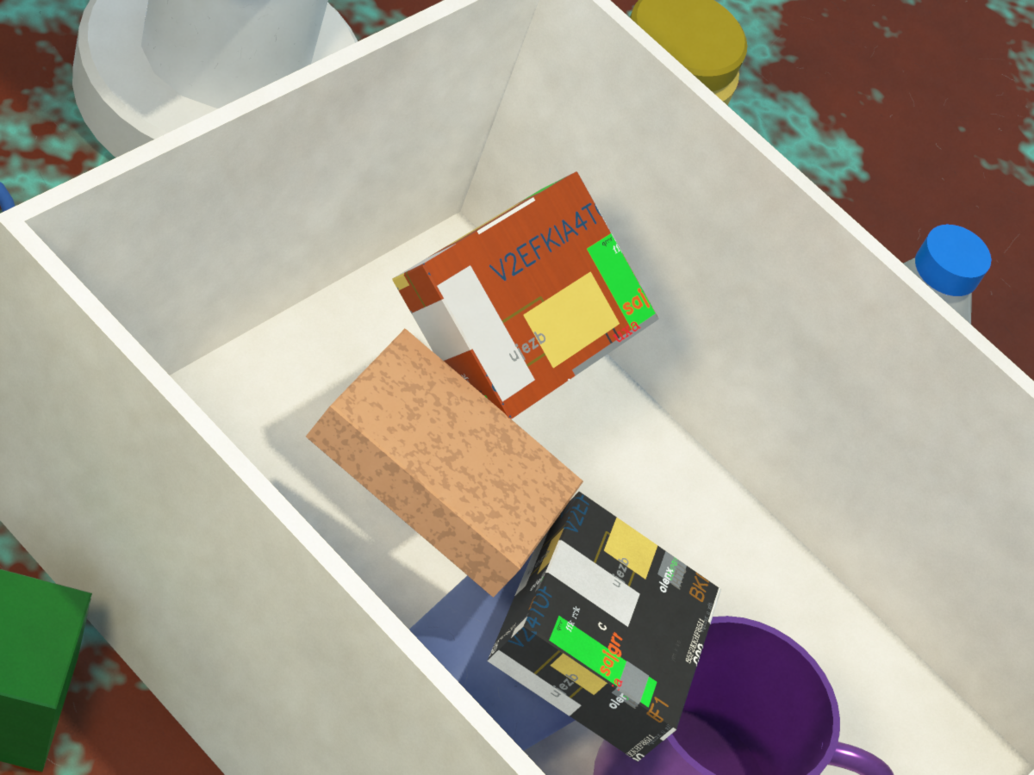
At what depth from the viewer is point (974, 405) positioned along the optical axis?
0.903 meters

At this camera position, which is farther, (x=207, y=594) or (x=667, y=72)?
(x=667, y=72)

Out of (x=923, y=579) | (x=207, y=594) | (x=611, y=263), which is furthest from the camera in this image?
(x=923, y=579)

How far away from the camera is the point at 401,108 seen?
0.955 metres

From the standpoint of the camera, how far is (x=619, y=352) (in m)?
1.050

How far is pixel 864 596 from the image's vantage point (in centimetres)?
100.6

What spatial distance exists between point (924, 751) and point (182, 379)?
370mm

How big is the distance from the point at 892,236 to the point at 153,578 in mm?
497

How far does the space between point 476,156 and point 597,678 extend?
0.338 m

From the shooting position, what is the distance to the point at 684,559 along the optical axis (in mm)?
995

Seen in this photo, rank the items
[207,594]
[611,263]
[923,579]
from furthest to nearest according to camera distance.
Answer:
[923,579] → [611,263] → [207,594]

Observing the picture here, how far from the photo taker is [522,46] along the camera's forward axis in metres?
0.999

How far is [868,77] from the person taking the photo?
1240 mm

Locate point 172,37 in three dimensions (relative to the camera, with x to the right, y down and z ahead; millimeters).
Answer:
(-161, -164, 1021)

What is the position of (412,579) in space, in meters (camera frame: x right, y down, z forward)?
(-0.046, 0.083, 0.949)

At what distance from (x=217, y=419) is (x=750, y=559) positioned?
252mm

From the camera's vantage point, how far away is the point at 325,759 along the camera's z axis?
2.640 feet

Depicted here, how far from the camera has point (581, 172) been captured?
3.316ft

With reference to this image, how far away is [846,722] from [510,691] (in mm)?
190

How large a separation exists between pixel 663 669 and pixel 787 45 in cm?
52.5

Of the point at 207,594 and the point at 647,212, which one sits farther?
the point at 647,212

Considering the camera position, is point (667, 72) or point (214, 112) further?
point (667, 72)

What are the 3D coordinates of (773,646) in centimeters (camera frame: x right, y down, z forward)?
(10.5, 10.6, 89.1)
